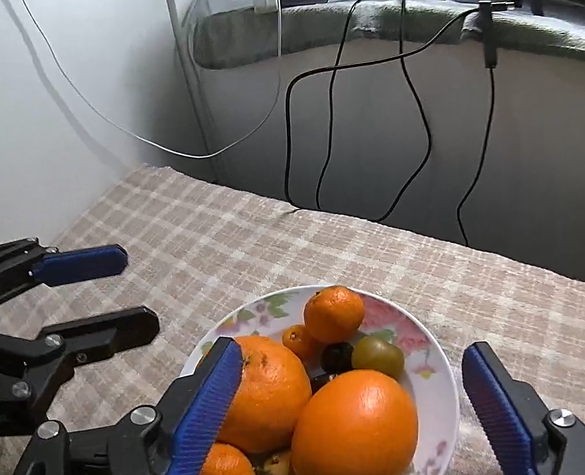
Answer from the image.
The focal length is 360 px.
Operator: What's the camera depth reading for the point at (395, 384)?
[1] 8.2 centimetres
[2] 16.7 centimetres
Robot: [2] 16.7 centimetres
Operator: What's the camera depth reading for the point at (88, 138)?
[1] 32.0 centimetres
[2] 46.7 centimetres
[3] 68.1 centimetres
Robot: [2] 46.7 centimetres
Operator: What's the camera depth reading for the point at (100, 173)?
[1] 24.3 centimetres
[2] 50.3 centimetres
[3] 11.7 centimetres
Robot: [2] 50.3 centimetres
